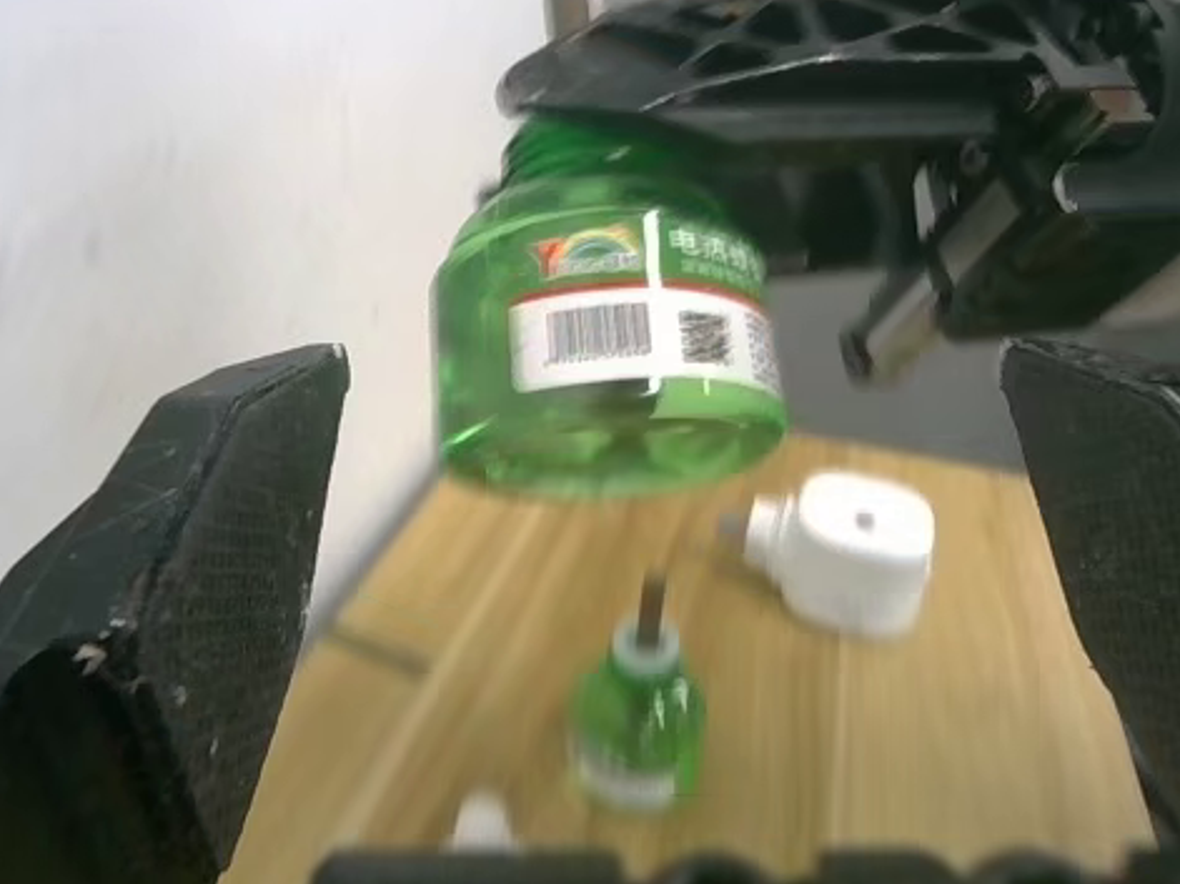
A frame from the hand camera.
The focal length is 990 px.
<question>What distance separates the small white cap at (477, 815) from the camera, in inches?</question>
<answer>11.0 inches from the camera.</answer>
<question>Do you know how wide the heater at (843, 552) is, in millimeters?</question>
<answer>The heater at (843, 552): about 63 millimeters.</answer>
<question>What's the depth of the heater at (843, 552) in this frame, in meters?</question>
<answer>0.382 meters or so.</answer>
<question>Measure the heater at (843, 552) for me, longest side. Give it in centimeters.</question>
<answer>9.2 centimeters.</answer>
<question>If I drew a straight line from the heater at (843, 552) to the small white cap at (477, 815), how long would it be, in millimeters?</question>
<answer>They're about 172 millimeters apart.</answer>
